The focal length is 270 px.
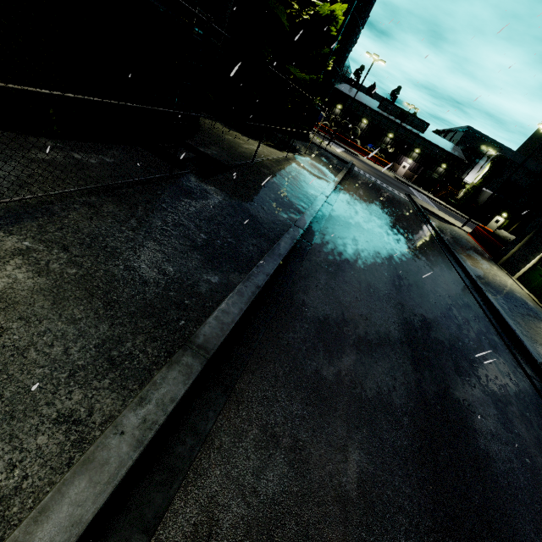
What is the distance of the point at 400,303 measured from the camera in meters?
7.10

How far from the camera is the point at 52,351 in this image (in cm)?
271

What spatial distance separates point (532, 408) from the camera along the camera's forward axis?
5898 mm

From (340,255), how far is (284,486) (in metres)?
6.12

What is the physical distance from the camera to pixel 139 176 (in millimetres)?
5898

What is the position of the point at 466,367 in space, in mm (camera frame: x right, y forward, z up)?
(4342, 6027, -2138)

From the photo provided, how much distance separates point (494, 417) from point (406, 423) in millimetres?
2451

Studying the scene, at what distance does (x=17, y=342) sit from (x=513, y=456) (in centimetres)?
702

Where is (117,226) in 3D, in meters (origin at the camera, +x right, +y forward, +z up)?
(-2.49, 4.39, 0.72)

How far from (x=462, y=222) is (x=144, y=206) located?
1696 inches

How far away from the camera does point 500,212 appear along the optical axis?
46781 mm

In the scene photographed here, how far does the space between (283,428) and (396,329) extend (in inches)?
156

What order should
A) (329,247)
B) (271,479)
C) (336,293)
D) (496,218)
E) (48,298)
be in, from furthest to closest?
(496,218), (329,247), (336,293), (48,298), (271,479)

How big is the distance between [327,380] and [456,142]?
86428 millimetres

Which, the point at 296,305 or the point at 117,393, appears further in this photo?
the point at 296,305

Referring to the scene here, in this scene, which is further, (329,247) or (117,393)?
(329,247)

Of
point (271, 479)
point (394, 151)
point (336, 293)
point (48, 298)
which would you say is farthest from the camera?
point (394, 151)

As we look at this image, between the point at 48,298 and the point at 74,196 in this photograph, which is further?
the point at 74,196

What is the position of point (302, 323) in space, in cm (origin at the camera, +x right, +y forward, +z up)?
(55, 466, -91)

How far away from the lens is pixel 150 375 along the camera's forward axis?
305 centimetres

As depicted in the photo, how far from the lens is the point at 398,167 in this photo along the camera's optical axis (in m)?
58.2

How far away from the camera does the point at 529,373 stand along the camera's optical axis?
281 inches

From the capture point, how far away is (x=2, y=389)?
2328 millimetres
